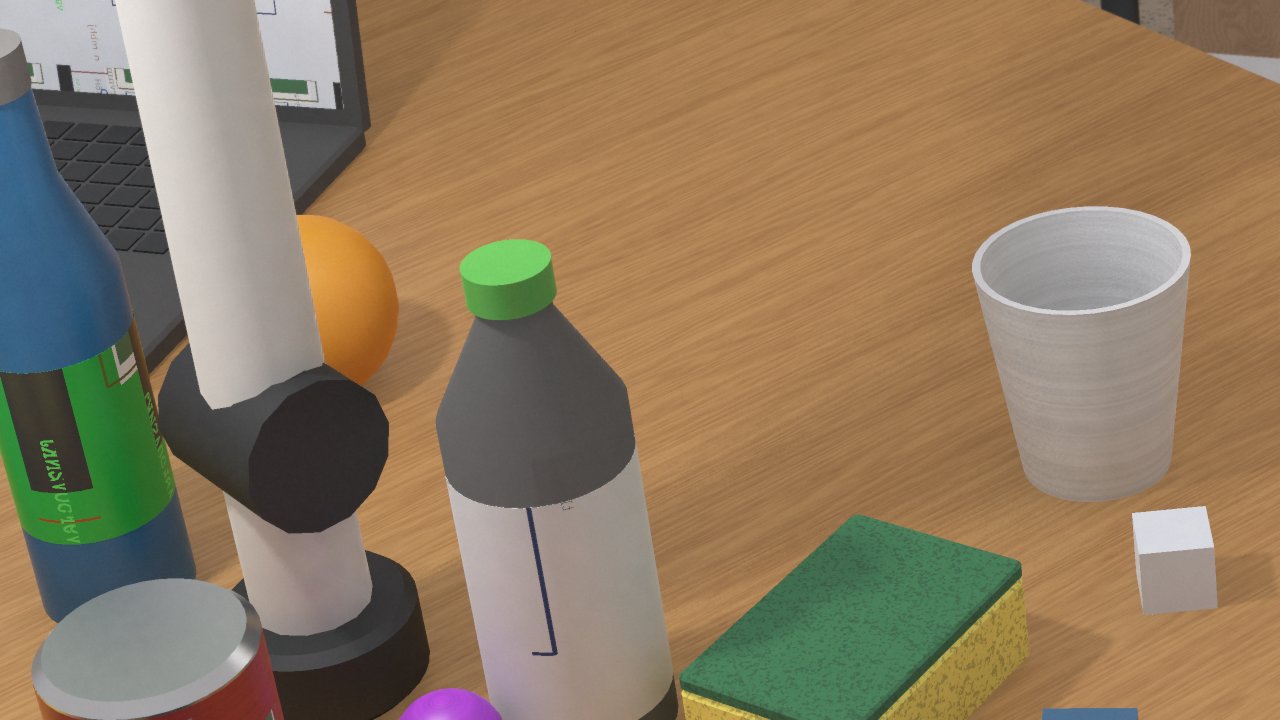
depth of the block seen at (x=1175, y=560): 1.171 m
the bottle seen at (x=550, y=506) depth: 1.094 m
more distant: the cup seen at (x=1092, y=361) or the surface at (x=1006, y=69): The surface at (x=1006, y=69)
camera depth of the surface at (x=595, y=610): 1.118 m
which farther the surface at (x=100, y=187) vs the surface at (x=297, y=704): The surface at (x=100, y=187)
the block seen at (x=1175, y=560) to the cup seen at (x=1092, y=361) straight line: 0.082 m
camera range to the surface at (x=1033, y=385): 1.224 m
estimated depth of the surface at (x=340, y=458): 1.147 m
